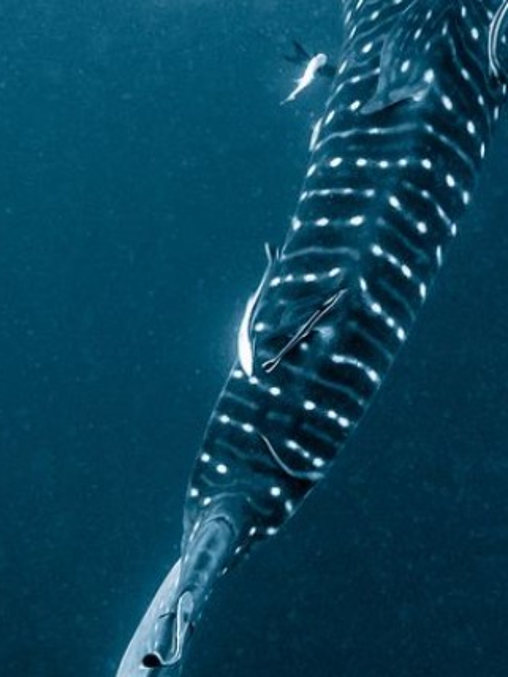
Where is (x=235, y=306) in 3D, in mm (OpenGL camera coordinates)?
(-108, 260, -5741)

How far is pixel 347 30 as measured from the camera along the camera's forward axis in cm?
355

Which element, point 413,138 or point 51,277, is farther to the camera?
point 51,277

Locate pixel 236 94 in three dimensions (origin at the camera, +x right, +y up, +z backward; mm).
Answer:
(-125, 1922, -6082)

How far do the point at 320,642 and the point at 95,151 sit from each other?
3920 mm

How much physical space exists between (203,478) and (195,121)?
4.03 m

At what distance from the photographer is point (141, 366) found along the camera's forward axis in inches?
234

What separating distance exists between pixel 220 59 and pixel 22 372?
9.08 feet

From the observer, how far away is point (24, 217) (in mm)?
6328

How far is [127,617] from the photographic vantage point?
5.63 metres

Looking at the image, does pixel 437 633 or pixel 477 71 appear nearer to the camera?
pixel 477 71

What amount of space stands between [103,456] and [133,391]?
475mm

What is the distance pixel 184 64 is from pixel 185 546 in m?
4.59

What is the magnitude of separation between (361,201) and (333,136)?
42cm

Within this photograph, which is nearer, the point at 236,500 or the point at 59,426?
the point at 236,500

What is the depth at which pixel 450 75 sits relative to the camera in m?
2.91

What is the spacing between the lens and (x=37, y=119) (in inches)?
254

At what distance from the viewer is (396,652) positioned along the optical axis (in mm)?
5466

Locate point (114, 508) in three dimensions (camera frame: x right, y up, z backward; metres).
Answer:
(-0.89, -1.10, -5.80)

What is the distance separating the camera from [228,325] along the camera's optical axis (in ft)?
18.7

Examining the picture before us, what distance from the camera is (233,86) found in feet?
20.0
